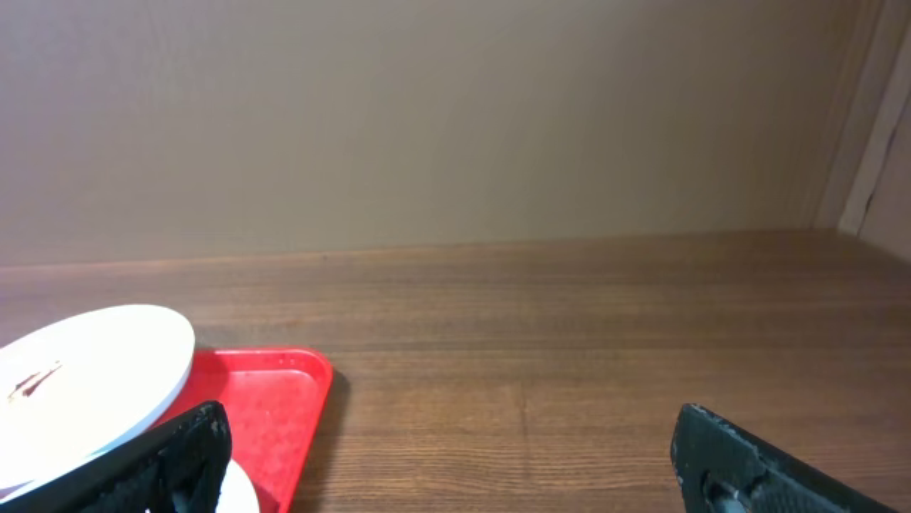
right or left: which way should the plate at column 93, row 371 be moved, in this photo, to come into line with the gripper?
right

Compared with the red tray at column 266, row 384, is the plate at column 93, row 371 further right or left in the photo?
left

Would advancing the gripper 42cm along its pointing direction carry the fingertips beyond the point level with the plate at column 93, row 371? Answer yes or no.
yes

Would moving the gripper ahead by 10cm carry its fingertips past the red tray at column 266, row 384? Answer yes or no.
no

